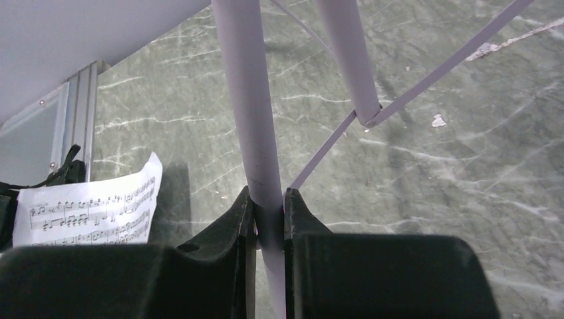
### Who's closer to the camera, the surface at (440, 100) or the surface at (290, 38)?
surface at (440, 100)

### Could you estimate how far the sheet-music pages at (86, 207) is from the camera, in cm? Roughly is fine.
37

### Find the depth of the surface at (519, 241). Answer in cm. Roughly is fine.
20

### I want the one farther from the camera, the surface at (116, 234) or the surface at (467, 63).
surface at (116, 234)

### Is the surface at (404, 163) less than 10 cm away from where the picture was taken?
No

